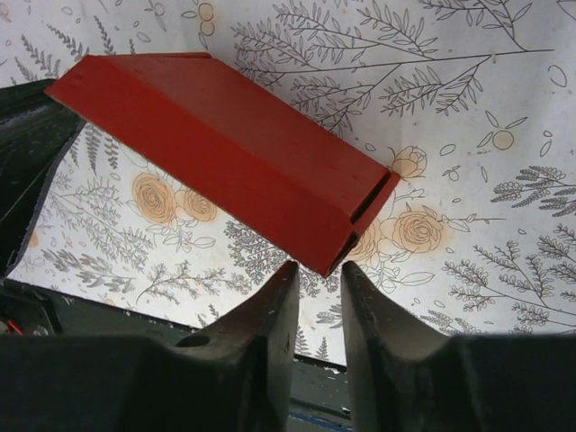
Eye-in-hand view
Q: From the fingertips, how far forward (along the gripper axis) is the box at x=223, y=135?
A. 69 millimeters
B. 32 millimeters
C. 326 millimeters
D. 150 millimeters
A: B
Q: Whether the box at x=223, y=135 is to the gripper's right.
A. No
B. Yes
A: A
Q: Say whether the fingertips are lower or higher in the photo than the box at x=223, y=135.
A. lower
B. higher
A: A
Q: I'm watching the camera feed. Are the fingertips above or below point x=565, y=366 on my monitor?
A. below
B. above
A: B
